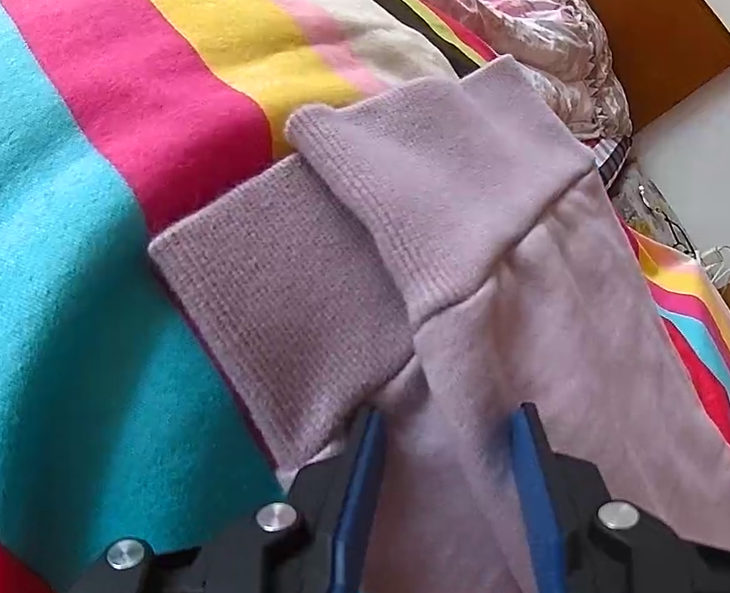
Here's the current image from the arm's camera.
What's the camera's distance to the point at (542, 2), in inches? The camera is 39.7 inches from the point at (542, 2).
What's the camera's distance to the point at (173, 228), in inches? The camera is 4.2 inches from the point at (173, 228).
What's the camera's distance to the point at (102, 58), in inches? The camera is 4.6 inches from the point at (102, 58).
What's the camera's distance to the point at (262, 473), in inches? The camera is 4.5 inches from the point at (262, 473).
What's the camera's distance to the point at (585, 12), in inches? The camera is 44.1 inches from the point at (585, 12).
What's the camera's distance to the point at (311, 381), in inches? The camera is 4.6 inches from the point at (311, 381).
